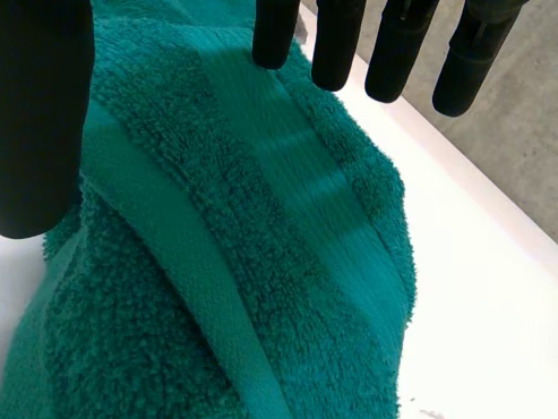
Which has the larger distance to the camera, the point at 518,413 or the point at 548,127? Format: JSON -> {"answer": "point at 548,127"}
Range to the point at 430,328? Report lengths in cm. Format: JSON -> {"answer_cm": 25.2}
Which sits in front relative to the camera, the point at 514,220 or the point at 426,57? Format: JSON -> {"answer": "point at 514,220"}
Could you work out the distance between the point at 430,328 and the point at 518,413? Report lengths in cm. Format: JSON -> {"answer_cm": 6.3}
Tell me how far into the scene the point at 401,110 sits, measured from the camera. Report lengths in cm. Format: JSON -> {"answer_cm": 63.4}
